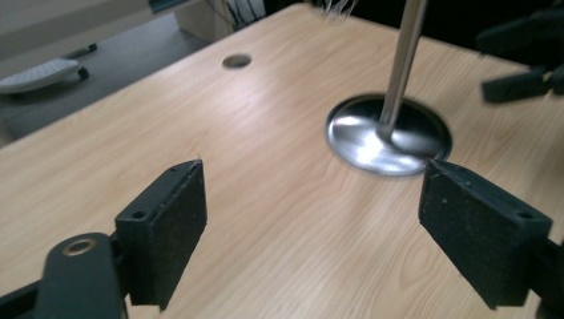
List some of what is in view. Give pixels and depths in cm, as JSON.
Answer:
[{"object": "round base bowl", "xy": [389, 133], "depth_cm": 33.2}]

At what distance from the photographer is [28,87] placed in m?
1.434

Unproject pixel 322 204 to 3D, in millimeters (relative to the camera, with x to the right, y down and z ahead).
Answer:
(41, 45, 287)

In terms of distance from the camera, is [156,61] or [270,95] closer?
[270,95]

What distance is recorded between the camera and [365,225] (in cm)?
26.8

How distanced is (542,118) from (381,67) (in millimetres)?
208

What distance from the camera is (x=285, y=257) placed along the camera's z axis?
25.4 centimetres

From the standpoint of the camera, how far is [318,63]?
0.459 m

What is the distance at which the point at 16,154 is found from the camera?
369mm

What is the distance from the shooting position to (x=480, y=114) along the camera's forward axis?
0.354m

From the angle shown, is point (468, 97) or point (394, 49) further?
point (394, 49)

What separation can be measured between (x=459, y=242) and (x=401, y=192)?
0.730 ft

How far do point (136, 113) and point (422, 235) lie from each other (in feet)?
1.272

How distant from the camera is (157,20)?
2.052 metres

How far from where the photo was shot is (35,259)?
0.269m

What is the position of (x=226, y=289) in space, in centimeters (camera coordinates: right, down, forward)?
(-4.5, 10.9, 23.9)

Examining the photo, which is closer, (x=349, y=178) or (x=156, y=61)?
(x=349, y=178)

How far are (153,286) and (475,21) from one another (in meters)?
1.338
